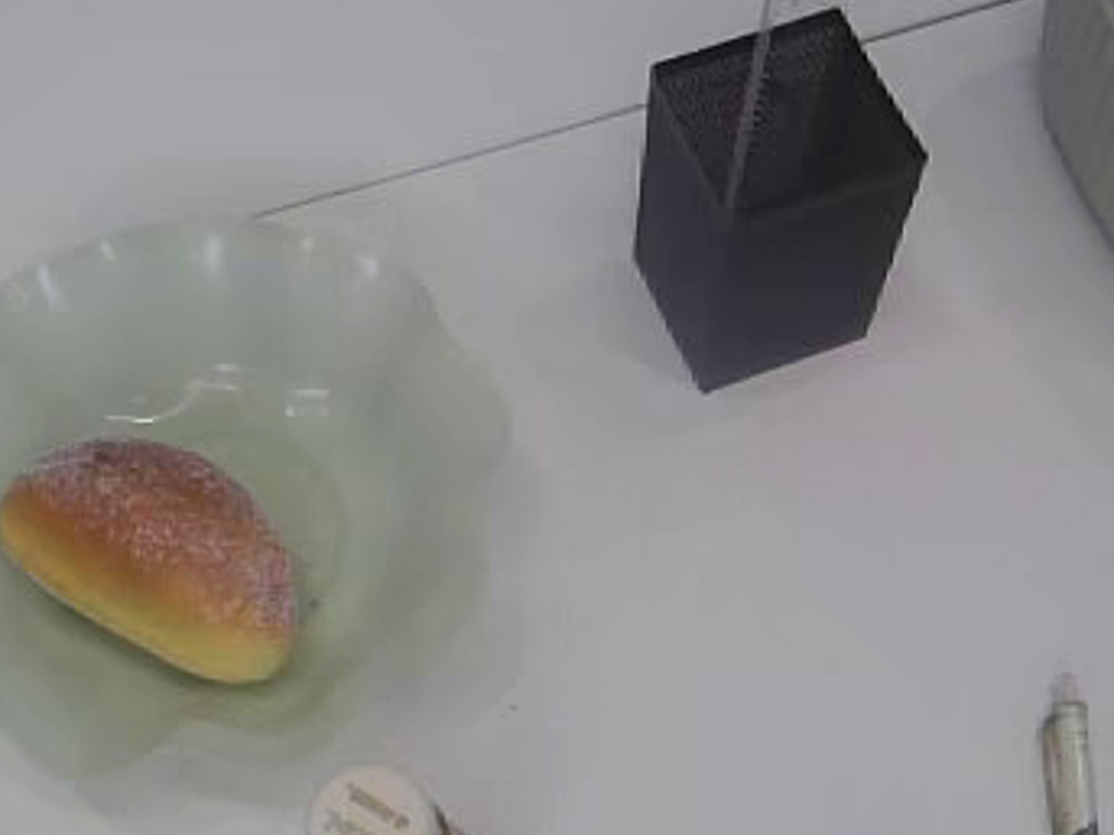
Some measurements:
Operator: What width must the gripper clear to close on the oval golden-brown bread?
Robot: 6.7 cm
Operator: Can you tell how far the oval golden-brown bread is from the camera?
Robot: 53.1 cm
